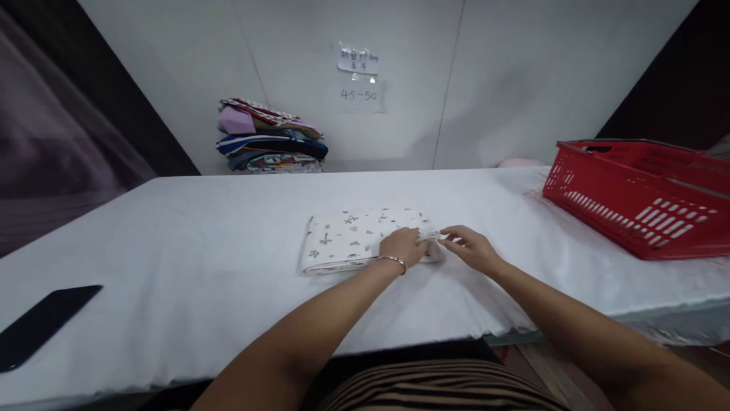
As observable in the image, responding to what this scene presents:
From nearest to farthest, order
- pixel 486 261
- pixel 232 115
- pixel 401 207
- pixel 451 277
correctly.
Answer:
1. pixel 486 261
2. pixel 451 277
3. pixel 401 207
4. pixel 232 115

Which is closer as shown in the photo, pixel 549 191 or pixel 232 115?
pixel 549 191

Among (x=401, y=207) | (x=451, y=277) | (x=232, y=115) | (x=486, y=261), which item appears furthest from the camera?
(x=232, y=115)

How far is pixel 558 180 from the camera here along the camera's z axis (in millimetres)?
616

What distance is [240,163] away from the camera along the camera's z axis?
3.487 feet

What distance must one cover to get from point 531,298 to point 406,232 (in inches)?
9.52

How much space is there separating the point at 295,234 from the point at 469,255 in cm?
40.2

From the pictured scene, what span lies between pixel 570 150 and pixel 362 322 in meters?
0.796

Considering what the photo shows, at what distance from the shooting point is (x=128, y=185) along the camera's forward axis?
4.726 ft

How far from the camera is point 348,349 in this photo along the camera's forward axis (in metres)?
0.317

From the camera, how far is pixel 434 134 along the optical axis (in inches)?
55.96

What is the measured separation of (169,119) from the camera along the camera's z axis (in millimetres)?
1161

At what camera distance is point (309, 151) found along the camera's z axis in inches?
42.41

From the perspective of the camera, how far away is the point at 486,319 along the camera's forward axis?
0.327 metres

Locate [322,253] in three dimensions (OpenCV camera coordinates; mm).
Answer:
(-87, 136, 458)

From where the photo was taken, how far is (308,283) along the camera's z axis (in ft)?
1.433

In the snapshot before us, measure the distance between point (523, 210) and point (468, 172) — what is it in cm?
40.1

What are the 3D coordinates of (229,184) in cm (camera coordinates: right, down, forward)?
(-53.2, -11.2, 92.0)

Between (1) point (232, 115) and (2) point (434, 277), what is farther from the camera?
(1) point (232, 115)

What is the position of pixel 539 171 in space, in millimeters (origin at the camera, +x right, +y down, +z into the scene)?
(840, -222, 919)

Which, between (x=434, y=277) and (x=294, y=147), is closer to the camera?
(x=434, y=277)

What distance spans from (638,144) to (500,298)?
32.94 inches

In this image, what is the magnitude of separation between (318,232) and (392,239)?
205 millimetres
